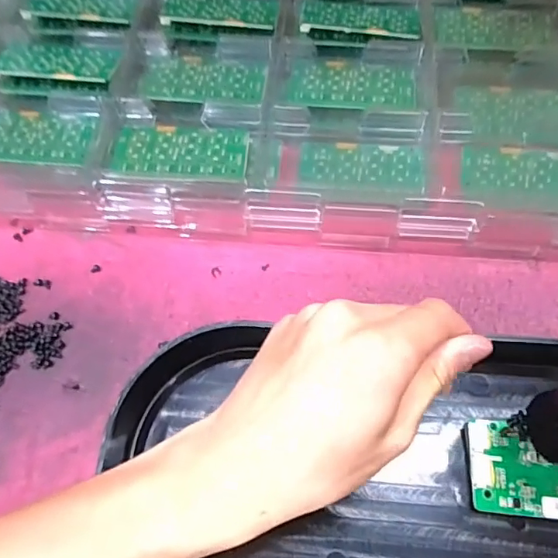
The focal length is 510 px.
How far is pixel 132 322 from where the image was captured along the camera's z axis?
33.5 centimetres

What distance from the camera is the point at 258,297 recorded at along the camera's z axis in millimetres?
339

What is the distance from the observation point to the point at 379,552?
0.881ft

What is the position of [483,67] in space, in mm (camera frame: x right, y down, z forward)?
(166, -171, 411)

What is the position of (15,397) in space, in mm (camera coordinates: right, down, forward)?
(-164, 74, 314)

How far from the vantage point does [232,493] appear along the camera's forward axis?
7.70 inches

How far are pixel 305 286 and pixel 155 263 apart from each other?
0.345 ft

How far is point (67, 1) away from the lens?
423mm

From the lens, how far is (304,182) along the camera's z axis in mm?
366

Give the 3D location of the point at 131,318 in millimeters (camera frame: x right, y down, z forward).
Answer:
(-98, 26, 336)

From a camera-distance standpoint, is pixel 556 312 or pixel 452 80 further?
pixel 452 80

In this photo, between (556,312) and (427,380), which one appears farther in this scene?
(556,312)

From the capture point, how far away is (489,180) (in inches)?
14.26

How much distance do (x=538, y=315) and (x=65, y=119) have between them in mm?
359

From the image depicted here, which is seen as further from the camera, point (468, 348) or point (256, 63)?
point (256, 63)

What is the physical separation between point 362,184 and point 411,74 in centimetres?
10.2

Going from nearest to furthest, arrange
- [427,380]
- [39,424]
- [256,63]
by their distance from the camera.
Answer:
[427,380]
[39,424]
[256,63]

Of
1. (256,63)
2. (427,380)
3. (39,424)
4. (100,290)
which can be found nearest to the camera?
(427,380)

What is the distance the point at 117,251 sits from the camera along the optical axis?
0.357m

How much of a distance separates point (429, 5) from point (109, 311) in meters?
0.352

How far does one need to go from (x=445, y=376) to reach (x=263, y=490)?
8.8 cm

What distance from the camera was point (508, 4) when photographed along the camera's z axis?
42.0cm

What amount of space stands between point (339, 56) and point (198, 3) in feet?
0.420
